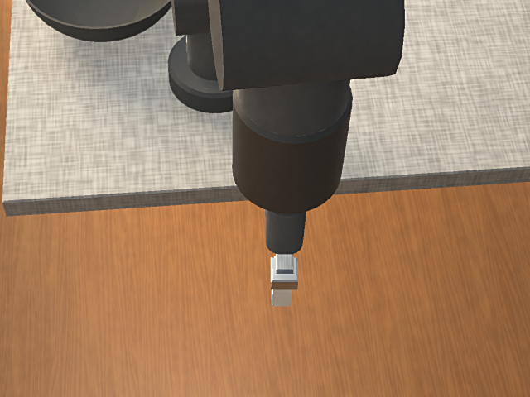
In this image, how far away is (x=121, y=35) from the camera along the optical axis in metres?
1.211

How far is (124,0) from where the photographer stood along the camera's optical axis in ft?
4.270

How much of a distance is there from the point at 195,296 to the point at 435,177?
31.94 inches

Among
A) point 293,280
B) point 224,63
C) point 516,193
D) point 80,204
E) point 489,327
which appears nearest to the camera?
point 224,63

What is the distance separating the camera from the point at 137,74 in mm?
1239

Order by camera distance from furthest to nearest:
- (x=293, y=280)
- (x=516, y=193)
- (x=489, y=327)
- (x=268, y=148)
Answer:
(x=516, y=193) → (x=489, y=327) → (x=293, y=280) → (x=268, y=148)

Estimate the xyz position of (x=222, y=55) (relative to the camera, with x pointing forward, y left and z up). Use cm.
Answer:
(51.2, 2.1, 7.0)

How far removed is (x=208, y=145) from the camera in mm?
1183

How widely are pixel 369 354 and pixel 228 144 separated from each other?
76.9 centimetres

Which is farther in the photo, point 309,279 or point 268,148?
point 309,279

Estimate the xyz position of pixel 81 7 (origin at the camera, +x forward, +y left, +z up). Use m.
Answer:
(1.293, 0.226, 0.236)

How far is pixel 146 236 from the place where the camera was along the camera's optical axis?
1.964 meters

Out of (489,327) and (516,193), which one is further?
(516,193)

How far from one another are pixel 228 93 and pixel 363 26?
681mm

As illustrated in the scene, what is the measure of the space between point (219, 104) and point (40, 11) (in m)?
0.231

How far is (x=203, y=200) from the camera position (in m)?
1.167

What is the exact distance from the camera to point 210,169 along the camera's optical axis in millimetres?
1164

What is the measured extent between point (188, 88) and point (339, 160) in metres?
0.586

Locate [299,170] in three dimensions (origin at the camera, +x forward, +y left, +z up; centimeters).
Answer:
(60.4, -2.0, 1.6)

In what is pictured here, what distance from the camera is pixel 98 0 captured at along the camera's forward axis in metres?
1.300

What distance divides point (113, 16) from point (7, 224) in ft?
2.607

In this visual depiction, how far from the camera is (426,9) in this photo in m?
1.314

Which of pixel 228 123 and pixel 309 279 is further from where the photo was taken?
pixel 309 279
